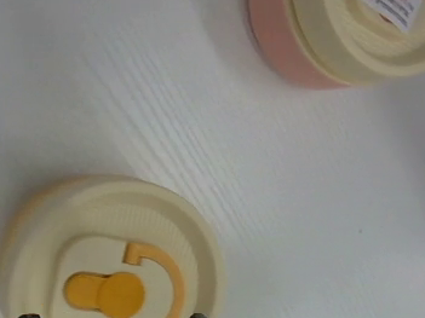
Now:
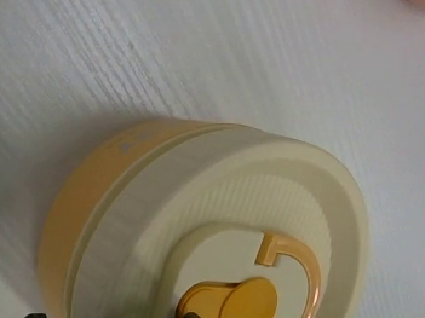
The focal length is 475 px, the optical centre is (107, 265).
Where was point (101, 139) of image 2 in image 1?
[44, 190]
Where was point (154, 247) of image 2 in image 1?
[41, 245]
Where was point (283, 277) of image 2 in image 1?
[148, 274]
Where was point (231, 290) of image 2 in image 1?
[105, 280]
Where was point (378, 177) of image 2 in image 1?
[292, 221]
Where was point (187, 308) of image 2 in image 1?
[70, 289]
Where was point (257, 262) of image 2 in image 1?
[124, 262]
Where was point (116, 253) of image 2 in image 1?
[19, 249]
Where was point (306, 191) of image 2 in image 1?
[159, 215]
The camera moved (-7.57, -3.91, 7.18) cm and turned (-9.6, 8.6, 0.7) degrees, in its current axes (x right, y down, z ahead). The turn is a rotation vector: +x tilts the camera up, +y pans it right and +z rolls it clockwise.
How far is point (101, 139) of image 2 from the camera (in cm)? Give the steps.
Same point in image 1: (44, 190)
Lens distortion: small
Corrected for the turn = (44, 190) rotated by (9.6, -8.6, -0.7) degrees = (-37, 103)
Shift in x = -37 - 101 = -138 px
Pixels from centre = -37 - 107 = -144 px
Depth = (focal length * move right - pixels from centre * move ahead) / shift = (475 * (-7.57) - (-144) * 7.18) / (-138) = (-3595.75 - (-1033.92)) / (-138) = -2561.83 / (-138) = 18.6 cm
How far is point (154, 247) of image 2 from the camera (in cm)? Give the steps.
Same point in image 1: (41, 245)
Lens distortion: small
Corrected for the turn = (41, 245) rotated by (9.6, -8.6, -0.7) degrees = (-37, 163)
Shift in x = -37 - 154 = -191 px
Pixels from centre = -37 - 107 = -144 px
Depth = (focal length * move right - pixels from centre * move ahead) / shift = (475 * (-7.57) - (-144) * 7.18) / (-191) = (-3595.75 - (-1033.92)) / (-191) = -2561.83 / (-191) = 13.4 cm
